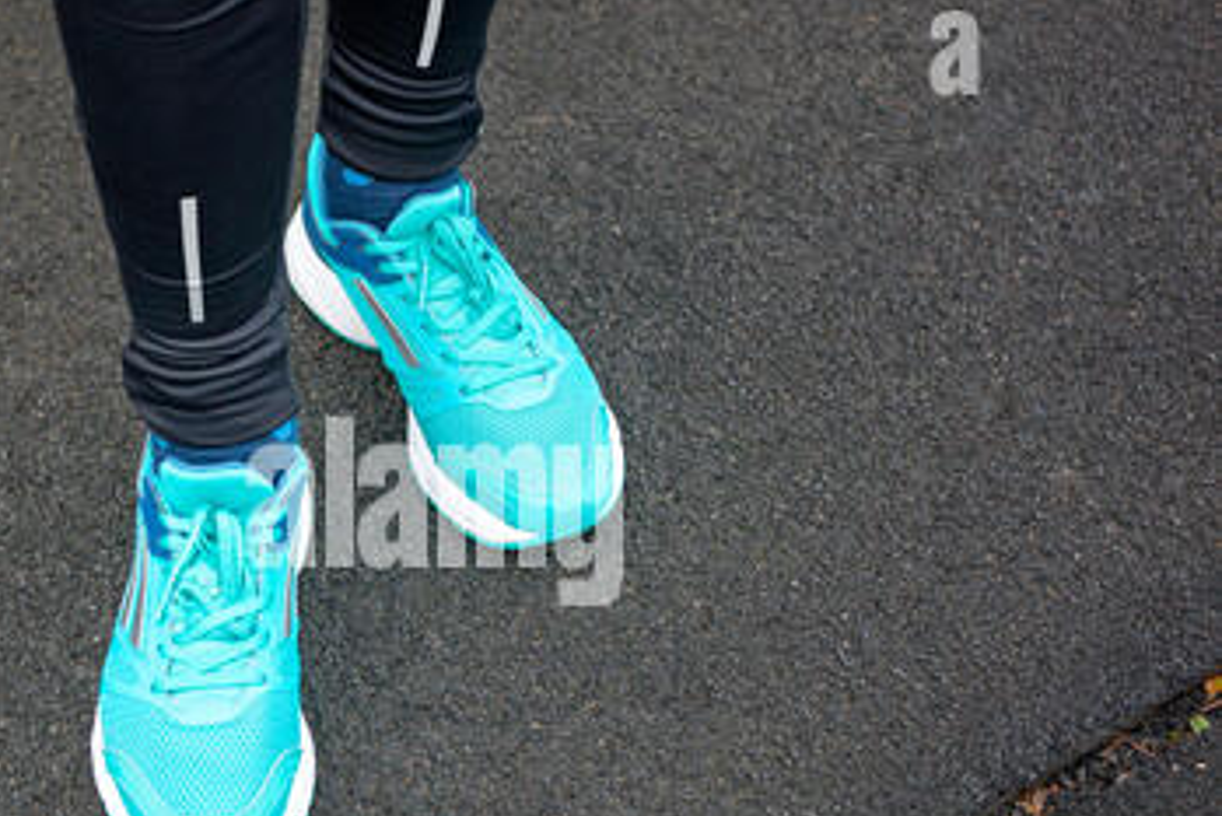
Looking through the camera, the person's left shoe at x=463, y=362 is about 92.1 cm away.
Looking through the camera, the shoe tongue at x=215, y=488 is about 83.0 cm away.
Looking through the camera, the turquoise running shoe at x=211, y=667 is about 85.4 cm away.
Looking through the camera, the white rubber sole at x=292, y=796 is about 86.0 cm away.
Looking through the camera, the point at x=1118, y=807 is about 88.6 cm away.
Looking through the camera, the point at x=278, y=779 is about 85.4 cm away.
